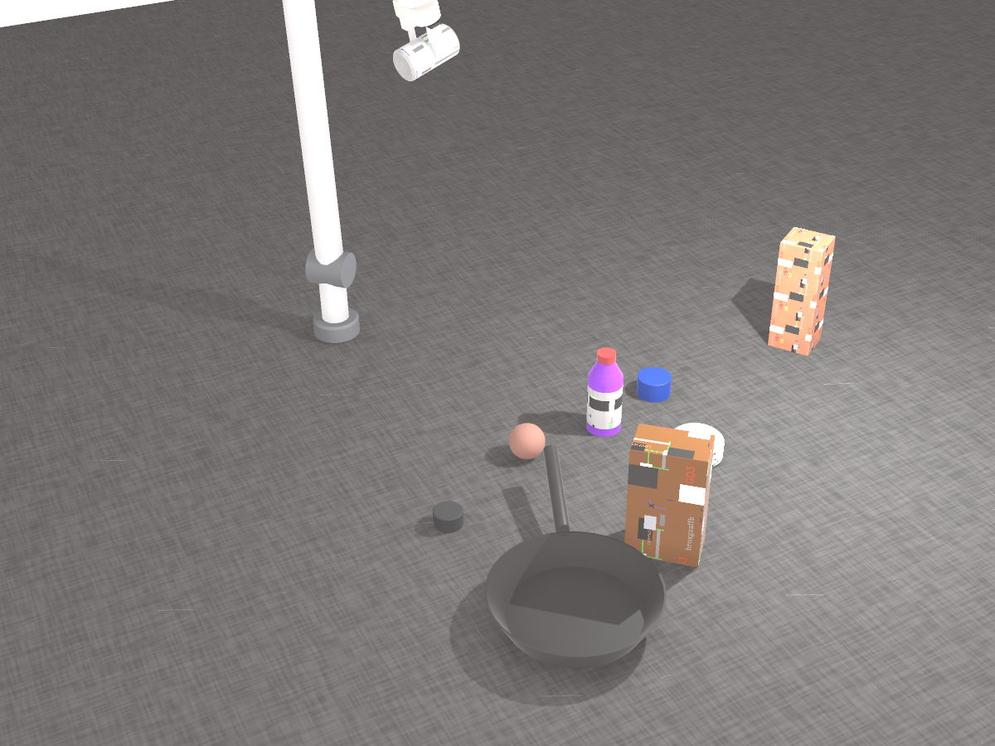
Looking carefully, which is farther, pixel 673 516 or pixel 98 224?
pixel 98 224

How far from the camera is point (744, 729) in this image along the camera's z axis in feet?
5.101

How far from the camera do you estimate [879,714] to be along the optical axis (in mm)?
1572

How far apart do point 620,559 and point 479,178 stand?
1326 mm

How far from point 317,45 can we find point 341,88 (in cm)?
137.8

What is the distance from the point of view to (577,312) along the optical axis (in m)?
2.385

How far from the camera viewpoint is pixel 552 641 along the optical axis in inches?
65.98

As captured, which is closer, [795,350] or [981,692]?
[981,692]

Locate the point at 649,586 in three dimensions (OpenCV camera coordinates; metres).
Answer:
(0.205, 0.287, 1.729)

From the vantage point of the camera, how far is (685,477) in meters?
1.720

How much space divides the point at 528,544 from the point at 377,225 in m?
1.109

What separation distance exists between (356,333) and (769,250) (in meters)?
0.860

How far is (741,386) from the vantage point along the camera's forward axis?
7.133 ft

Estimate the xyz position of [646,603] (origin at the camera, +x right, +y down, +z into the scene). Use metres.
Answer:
(0.199, 0.308, 1.723)

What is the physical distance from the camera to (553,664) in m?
1.641

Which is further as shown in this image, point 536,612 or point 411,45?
point 411,45

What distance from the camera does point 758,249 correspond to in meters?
2.585

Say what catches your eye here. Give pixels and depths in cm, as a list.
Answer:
- can (423, 54): 247.2 cm
- cylinder (448, 516): 185.7 cm
